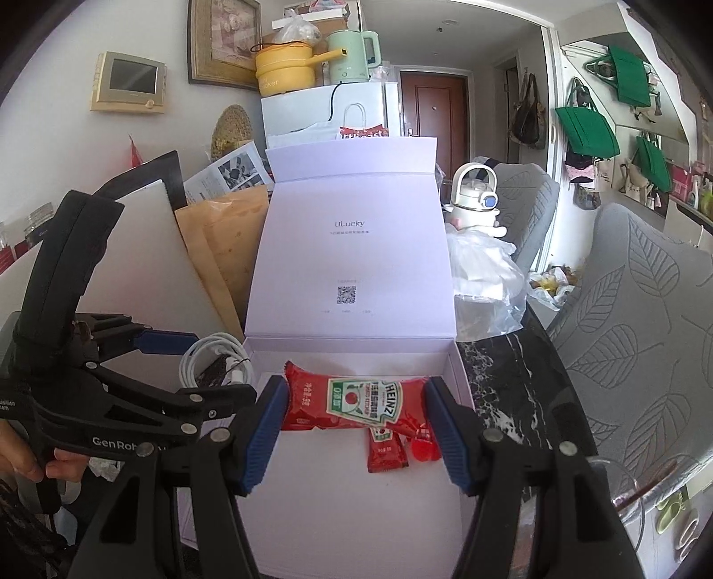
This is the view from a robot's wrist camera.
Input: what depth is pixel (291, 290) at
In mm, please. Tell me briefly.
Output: From where the picture was taken, pixel (291, 290) is about 293 mm away.
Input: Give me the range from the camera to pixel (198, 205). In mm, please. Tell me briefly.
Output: Relative to the camera, pixel (198, 205) sits at a depth of 282 mm.
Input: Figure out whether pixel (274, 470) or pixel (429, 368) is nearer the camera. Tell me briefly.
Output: Measured from the camera, the closer of pixel (429, 368) and pixel (274, 470) is pixel (274, 470).
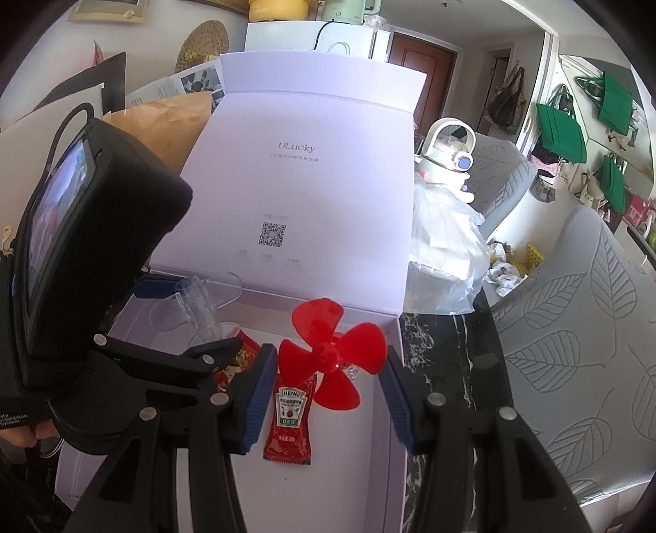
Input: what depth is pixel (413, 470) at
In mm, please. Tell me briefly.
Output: From where the picture was taken, pixel (413, 470) is about 155 mm away.
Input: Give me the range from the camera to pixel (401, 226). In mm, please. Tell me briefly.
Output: Relative to the camera, pixel (401, 226) sits at a depth of 200 mm.
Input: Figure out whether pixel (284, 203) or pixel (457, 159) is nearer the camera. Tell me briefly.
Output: Measured from the camera, the closer of pixel (457, 159) and pixel (284, 203) is pixel (284, 203).
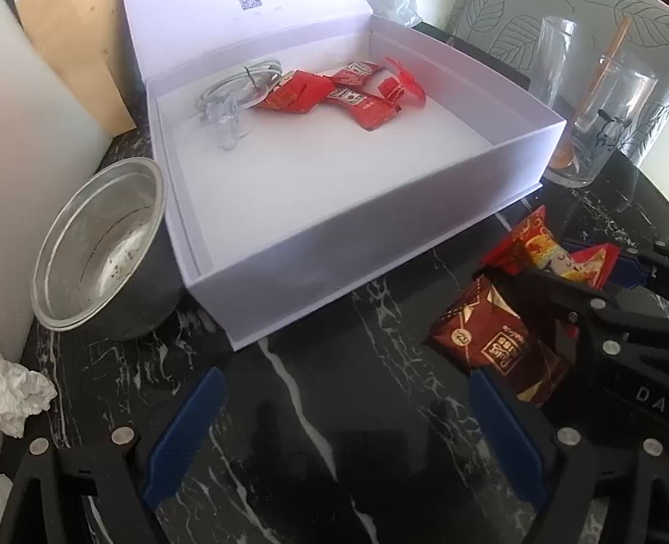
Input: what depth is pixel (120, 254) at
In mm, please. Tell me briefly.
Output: From where the picture was taken, pixel (120, 254) is about 183 mm away.
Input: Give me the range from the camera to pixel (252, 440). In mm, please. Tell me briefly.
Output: Relative to the camera, pixel (252, 440) sits at a depth of 134 mm.
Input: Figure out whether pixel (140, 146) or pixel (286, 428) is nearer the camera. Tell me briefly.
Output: Measured from the camera, the closer of pixel (286, 428) and pixel (140, 146) is pixel (286, 428).
